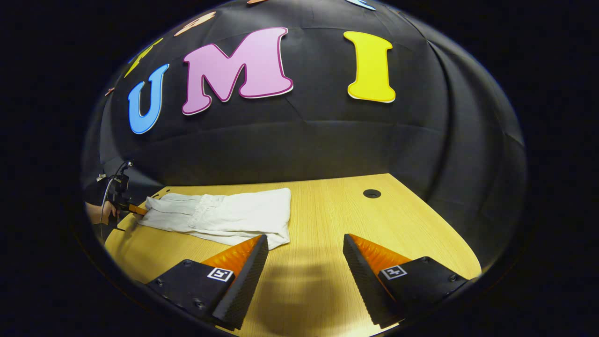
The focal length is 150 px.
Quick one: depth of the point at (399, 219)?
approximately 28.0 centimetres
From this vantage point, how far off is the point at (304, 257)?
approximately 23.0 centimetres
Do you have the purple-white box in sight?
no
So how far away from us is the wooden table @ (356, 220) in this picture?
approximately 31.3 centimetres
